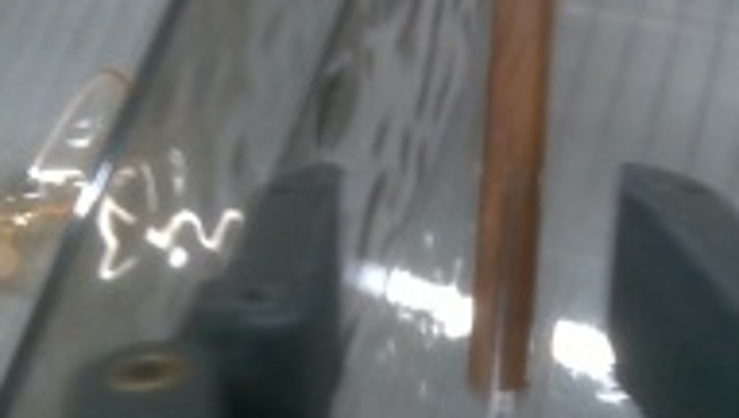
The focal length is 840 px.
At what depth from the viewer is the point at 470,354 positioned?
182mm

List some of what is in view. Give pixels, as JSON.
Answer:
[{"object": "brown stick", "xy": [516, 98]}]

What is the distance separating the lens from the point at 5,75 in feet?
0.811

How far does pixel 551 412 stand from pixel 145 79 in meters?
0.108

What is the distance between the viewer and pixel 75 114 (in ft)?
0.767

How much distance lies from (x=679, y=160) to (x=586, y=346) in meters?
0.050

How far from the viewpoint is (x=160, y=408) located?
68 mm

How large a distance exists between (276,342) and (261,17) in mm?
109

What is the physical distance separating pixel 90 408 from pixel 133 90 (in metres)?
0.082

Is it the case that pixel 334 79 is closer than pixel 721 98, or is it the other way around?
pixel 334 79

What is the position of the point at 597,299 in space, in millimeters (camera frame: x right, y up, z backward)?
(51, -20, -187)

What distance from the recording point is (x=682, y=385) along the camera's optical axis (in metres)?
0.082

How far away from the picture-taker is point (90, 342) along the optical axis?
0.140 m

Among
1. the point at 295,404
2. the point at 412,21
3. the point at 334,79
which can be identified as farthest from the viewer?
the point at 412,21

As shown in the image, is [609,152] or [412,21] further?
[609,152]

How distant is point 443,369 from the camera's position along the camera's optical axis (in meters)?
0.187

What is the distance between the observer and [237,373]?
0.250 ft

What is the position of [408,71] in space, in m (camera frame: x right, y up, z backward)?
(0.008, 0.028, -0.171)
